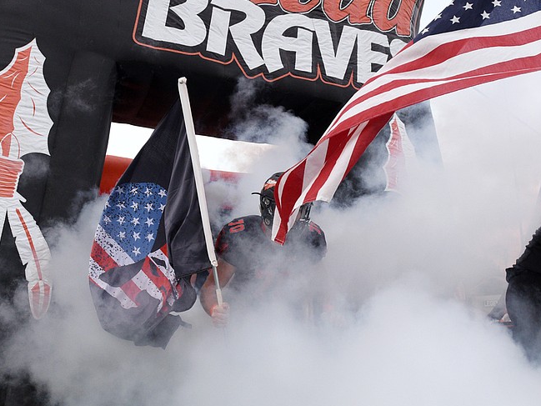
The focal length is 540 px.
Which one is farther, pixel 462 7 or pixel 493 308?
pixel 493 308

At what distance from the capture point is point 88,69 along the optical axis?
4056 millimetres

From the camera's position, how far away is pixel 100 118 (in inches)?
161

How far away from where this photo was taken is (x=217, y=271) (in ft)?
11.5

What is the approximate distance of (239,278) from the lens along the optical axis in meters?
3.61

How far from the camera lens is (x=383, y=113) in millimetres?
2425

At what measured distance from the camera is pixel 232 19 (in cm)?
453

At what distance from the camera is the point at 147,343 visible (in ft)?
10.6

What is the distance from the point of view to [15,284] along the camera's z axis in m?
3.61

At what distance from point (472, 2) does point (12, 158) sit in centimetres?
303

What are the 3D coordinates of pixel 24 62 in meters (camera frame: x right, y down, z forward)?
(-1.70, -0.97, 3.89)

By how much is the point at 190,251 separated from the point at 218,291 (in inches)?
11.8

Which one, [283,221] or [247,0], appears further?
[247,0]

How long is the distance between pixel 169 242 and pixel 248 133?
2036 mm

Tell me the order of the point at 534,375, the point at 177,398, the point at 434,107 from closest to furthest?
the point at 534,375 → the point at 177,398 → the point at 434,107

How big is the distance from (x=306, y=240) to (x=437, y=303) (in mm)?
996

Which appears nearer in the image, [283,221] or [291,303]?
[283,221]

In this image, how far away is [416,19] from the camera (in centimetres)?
537

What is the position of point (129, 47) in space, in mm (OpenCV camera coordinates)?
(-1061, -1184, 4183)

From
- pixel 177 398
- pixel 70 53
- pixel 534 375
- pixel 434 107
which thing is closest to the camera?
pixel 534 375

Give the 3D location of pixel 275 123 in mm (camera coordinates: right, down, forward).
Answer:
(54, -732, 4991)

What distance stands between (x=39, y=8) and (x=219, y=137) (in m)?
1.89

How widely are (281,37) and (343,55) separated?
23.8 inches
